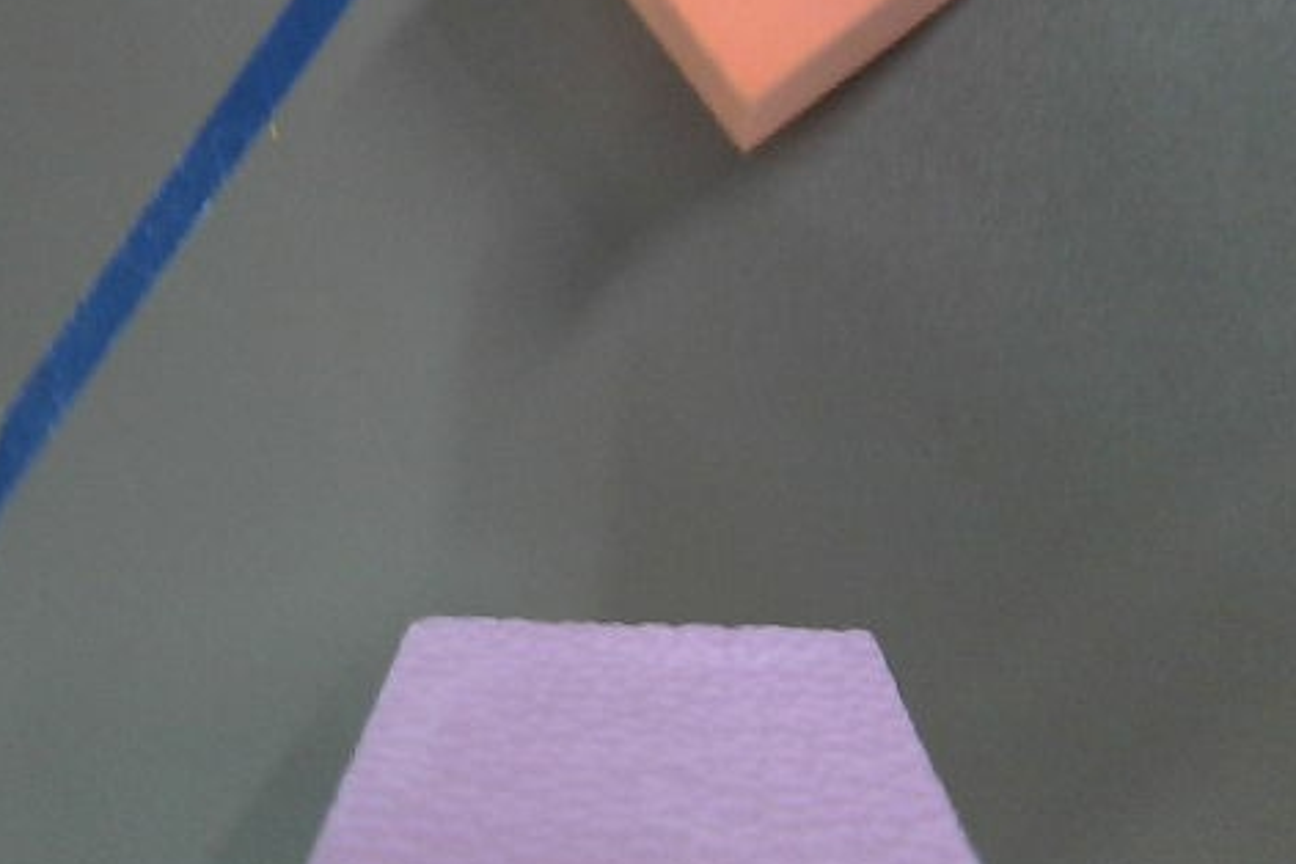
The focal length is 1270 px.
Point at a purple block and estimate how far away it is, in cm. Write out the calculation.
Position in the image: (755, 851)
Endpoints: (339, 793), (945, 793)
Size in the image = 945 - 339 = 606 px
True size ≈ 5.3 cm
Depth = focal length · true size / size in the image = 1270 · 5.3 / 606 = 11.1 cm
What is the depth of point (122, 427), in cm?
24.5
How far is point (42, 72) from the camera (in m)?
0.246
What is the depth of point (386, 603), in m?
0.237
